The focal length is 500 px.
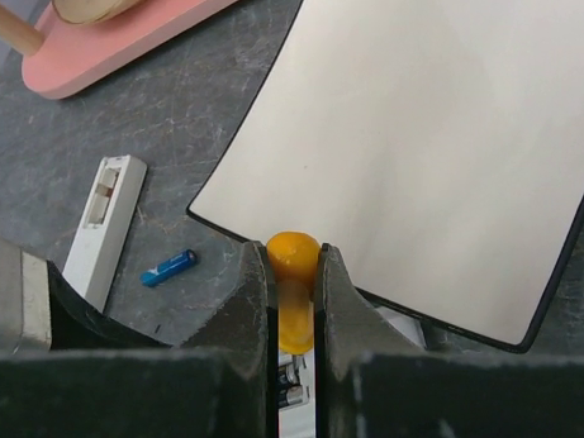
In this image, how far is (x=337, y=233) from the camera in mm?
269

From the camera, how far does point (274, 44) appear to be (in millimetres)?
371

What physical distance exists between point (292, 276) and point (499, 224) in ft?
0.427

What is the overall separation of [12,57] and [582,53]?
654 mm

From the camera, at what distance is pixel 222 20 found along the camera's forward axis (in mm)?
417

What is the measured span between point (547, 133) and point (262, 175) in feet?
0.529

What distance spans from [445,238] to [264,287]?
0.144 m

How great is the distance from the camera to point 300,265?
13.2 centimetres

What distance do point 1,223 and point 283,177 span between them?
13.18 inches

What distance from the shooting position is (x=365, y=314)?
99mm

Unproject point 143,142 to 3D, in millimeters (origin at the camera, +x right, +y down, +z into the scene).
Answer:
(-123, -64, 413)

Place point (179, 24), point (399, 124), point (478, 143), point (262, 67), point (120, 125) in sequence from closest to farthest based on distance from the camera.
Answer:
point (478, 143) < point (399, 124) < point (262, 67) < point (179, 24) < point (120, 125)

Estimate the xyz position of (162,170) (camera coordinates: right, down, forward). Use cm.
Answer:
(-10.0, -3.8, 38.6)

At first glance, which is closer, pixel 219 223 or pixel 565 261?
pixel 565 261

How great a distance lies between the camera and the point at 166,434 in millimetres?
44

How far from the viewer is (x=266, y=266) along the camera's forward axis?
0.134 m

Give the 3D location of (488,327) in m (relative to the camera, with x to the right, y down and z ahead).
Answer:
(0.083, 0.046, 0.208)

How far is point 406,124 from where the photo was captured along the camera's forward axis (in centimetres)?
27.3

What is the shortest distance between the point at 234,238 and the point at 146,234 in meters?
0.101

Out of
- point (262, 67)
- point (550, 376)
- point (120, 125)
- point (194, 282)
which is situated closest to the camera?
point (550, 376)

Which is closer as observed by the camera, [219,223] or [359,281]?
[359,281]

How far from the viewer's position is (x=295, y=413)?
0.244 metres

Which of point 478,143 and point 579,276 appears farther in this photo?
point 478,143
